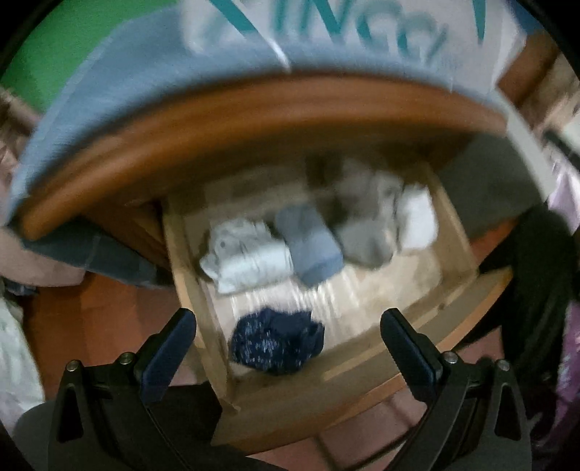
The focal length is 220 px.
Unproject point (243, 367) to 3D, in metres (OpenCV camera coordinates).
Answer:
(-0.049, 0.129, 0.212)

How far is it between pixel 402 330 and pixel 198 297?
0.182 metres

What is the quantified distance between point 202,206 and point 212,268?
9.3cm

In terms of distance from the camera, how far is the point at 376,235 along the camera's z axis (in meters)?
0.268

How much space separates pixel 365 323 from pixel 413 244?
134mm

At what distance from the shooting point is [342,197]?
0.927ft

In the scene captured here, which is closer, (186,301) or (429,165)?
(186,301)

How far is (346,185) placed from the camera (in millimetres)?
281

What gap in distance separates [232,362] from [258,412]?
0.080 meters

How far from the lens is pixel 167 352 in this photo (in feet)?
0.236

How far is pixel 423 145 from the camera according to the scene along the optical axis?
0.271 m

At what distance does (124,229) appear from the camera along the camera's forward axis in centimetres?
14.1

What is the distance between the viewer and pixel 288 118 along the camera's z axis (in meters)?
0.086

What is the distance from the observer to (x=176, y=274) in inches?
7.13

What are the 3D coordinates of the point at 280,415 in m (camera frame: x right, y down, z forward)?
(-0.006, 0.123, 0.130)

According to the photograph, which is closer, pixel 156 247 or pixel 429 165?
pixel 156 247

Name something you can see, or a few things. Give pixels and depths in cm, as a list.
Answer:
- wooden drawer (455, 232): 26.0 cm

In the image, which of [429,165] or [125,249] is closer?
[125,249]
